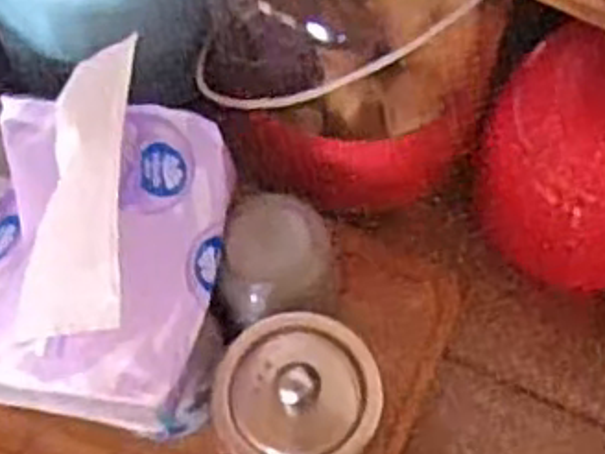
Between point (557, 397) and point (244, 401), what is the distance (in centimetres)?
19.0

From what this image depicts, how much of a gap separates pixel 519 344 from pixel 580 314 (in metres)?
0.038

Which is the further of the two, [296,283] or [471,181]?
[471,181]

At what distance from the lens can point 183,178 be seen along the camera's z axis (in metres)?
0.499

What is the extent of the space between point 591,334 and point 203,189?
9.46 inches

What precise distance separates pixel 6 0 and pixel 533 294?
12.39 inches

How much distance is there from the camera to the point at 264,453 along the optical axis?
506 millimetres

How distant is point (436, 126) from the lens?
0.596 m

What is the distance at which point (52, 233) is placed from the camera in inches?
17.22

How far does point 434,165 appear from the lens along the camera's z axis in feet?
1.976

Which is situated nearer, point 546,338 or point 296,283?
point 296,283

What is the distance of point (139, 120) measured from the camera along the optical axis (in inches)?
19.75

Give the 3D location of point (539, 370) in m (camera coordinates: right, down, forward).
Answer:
(0.129, 0.078, 0.604)

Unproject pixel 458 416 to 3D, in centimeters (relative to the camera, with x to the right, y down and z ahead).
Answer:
(8.3, 10.0, 59.2)

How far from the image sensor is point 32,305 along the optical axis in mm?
434

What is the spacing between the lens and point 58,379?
0.456 meters

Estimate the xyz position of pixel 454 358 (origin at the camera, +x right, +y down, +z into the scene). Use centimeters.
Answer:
(8.2, 7.1, 60.2)

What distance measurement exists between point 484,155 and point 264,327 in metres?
0.164

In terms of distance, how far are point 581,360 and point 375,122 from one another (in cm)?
17.8

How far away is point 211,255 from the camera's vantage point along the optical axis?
49.6 centimetres
